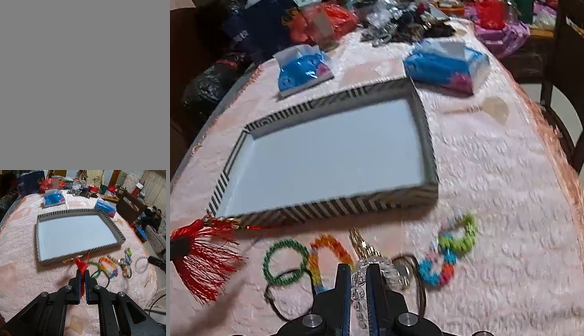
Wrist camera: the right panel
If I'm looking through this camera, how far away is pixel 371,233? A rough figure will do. ~26 centimeters
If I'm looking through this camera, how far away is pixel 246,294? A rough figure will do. ~24 centimeters
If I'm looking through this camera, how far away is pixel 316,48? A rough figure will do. ~53 centimeters
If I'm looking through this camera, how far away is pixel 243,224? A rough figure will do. ~30 centimeters
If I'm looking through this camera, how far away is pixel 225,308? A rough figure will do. ~23 centimeters
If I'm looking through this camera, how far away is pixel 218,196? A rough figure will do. ~33 centimeters
